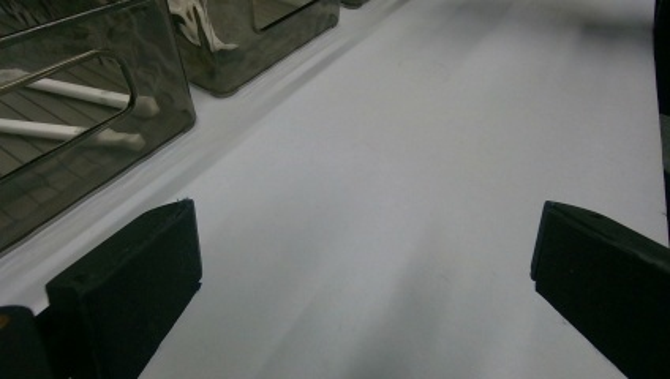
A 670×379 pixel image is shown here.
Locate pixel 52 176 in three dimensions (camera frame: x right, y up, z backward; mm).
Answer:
(-124, 6, -149)

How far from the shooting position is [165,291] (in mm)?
72

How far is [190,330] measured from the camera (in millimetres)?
134

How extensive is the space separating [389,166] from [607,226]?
0.440 ft

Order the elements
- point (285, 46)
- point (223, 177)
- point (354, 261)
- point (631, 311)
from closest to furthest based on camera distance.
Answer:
point (631, 311) < point (354, 261) < point (223, 177) < point (285, 46)

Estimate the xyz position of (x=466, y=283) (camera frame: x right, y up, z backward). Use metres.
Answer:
(0.060, -0.043, -0.157)

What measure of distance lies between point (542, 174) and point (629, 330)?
0.17 metres

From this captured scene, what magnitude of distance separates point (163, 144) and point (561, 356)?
219 millimetres

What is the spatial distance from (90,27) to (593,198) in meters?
0.26

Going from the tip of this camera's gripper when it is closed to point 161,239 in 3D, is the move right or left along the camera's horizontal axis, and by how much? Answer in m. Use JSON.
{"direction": "left", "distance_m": 0.045}

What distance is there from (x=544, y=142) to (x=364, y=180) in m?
0.13

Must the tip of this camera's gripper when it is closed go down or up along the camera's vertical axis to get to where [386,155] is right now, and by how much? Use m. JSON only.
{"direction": "up", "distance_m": 0.028}

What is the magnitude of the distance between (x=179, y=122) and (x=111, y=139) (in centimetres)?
3.9

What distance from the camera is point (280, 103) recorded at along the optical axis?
229 millimetres

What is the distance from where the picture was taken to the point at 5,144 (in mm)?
185

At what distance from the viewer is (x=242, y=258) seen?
156 millimetres

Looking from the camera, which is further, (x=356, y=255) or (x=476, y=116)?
(x=476, y=116)

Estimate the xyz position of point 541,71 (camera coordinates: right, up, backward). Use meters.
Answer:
(0.172, 0.099, -0.285)

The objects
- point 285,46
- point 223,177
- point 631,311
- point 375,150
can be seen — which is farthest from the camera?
point 285,46

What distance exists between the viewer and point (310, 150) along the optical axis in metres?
0.20

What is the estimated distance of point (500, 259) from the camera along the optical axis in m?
0.17

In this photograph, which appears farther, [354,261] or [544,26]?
[544,26]

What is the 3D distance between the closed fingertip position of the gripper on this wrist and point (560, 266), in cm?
5.6

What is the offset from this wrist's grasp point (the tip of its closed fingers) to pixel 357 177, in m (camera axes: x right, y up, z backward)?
(0.003, 0.014, -0.080)

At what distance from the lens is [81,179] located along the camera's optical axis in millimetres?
161

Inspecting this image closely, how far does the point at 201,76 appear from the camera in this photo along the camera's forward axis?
222 mm

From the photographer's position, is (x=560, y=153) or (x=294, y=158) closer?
(x=294, y=158)
